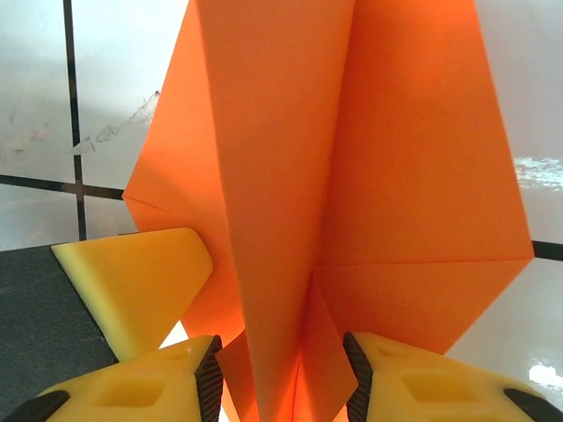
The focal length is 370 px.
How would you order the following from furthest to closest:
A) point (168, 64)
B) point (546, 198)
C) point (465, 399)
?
point (168, 64), point (546, 198), point (465, 399)

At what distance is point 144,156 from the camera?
120 mm

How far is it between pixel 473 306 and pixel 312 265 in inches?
1.64

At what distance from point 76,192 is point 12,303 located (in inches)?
2.80

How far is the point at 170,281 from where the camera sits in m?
0.10

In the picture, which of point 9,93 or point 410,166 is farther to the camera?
point 9,93

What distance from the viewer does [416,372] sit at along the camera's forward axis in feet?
0.23

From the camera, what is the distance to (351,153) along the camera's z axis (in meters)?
0.10

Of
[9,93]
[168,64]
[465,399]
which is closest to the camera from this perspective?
[465,399]

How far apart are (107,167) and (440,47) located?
0.11 m

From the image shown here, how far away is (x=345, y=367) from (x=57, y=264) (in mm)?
69

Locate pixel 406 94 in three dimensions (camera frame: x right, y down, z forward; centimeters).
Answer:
(3.0, -2.7, 8.8)

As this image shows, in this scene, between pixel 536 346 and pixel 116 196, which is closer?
pixel 536 346

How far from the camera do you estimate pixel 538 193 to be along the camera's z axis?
8.5cm

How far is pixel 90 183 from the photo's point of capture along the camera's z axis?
5.38 inches

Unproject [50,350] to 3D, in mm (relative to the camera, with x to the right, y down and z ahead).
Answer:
(-51, 31, 79)

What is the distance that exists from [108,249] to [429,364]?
0.248ft

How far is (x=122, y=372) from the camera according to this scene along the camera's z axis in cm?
7.0

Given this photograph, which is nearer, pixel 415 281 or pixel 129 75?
pixel 415 281

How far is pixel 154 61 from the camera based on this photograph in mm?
117

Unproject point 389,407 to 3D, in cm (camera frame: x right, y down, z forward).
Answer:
(1.8, 3.3, 6.1)

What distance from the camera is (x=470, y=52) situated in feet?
0.27

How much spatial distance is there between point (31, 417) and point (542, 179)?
11.0 cm
